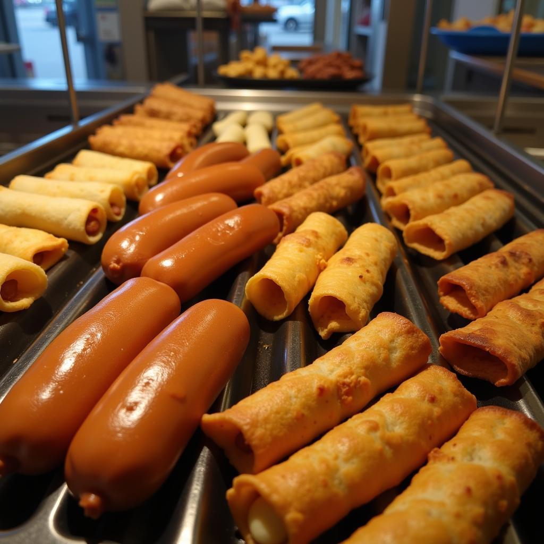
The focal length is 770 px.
Find the distance between the hot dog at 154,409 and the camera. Roughly is fine. Reply in plain English.
=> The camera is 14 inches from the hot dog at 154,409.
Compare the depth of the rolled tortilla at 319,393 and the white tortilla roll at 75,190; which is closer to the camera? Reply in plain English.
=> The rolled tortilla is closer to the camera.
Report the depth value at pixel 503,323. Roughly is fine. Reply in plain English.
=> Approximately 18 inches.
Which sits further from the lens, pixel 102,445 or pixel 22,289? Reply in plain English.
=> Pixel 22,289 is farther.
How far away does pixel 92,425 sit from the point where this was shot? Roughly is fine. Reply in plain English.
=> The camera is 14 inches from pixel 92,425.
Please give distance of the hot dog at 154,409 from the rolled tortilla at 319,393. Roughly is fine. Reply in plain English.
=> ~3 inches
I need the actual distance from pixel 102,445 to the white tortilla roll at 75,190, not the on-screen one. Roughly is fine. Reply in plain English.
=> 13 inches or so.
Report the point-to-point distance between pixel 22,289 and pixel 92,425. Roughly is fine. Reply in plain English.
=> Close to 7 inches.
